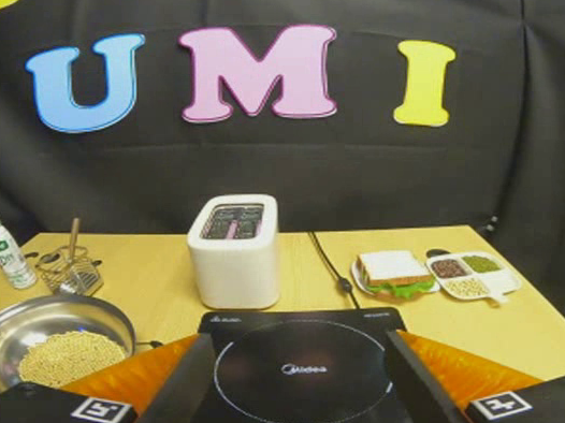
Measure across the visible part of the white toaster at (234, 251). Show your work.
True size ≈ 12.4 cm
Edge pixels: (190, 253), (277, 250)
Size in pixels = √((277 − 190)² + (253 − 250)²) = 87 px
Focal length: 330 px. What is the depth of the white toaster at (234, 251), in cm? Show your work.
Depth = focal length × true size ÷ size in pixels = 330 × 12.4 ÷ 87 = 47.0 cm
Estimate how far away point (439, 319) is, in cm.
45.1
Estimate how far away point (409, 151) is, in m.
0.79
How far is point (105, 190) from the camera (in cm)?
79.2
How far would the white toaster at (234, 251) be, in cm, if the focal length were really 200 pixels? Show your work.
Depth = focal length × true size ÷ size in pixels = 200 × 12.4 ÷ 87 = 28.5 cm
